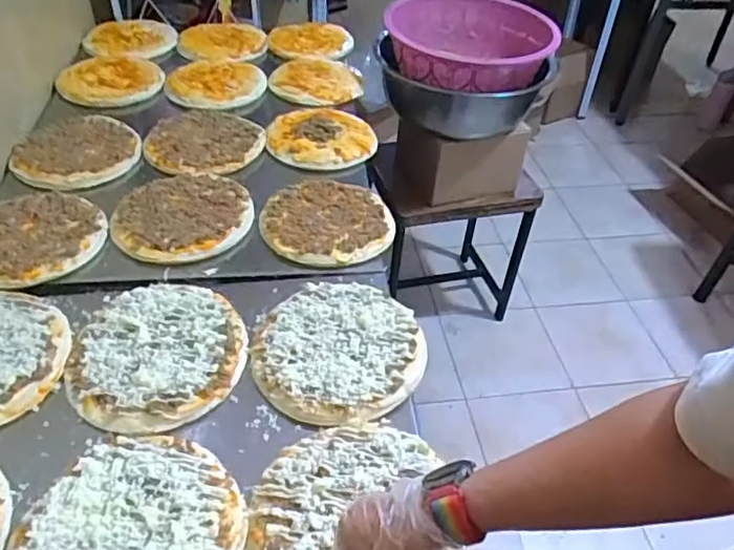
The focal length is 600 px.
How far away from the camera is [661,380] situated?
1.740 meters

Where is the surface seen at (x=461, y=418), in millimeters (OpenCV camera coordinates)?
(253, 381, 1605)

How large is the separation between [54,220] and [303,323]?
440 millimetres

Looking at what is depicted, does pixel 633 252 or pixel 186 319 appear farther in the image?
pixel 633 252

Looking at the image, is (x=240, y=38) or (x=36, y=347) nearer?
(x=36, y=347)

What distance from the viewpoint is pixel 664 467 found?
0.370 meters

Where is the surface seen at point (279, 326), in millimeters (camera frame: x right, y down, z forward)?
(-107, 63, 737)

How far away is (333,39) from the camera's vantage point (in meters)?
1.501

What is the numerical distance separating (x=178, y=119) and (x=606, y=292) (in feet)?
4.887

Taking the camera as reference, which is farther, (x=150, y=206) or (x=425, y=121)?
(x=425, y=121)

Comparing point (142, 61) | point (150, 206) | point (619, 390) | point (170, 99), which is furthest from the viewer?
point (619, 390)

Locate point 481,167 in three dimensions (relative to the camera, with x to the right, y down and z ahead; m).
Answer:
(0.274, -0.256, 1.439)

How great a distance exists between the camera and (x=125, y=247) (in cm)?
88.3

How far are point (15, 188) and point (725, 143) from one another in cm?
254.5

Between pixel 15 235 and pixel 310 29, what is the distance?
0.955 m

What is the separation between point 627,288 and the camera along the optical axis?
6.719 ft

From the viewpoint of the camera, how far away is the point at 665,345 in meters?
1.849

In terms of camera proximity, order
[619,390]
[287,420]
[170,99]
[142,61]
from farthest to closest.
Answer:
[619,390]
[142,61]
[170,99]
[287,420]

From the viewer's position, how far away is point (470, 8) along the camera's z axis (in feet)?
4.960

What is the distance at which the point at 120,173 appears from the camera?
3.363 ft

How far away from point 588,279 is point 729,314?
18.37 inches

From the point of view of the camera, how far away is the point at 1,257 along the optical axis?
0.839m

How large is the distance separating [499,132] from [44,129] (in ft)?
3.058
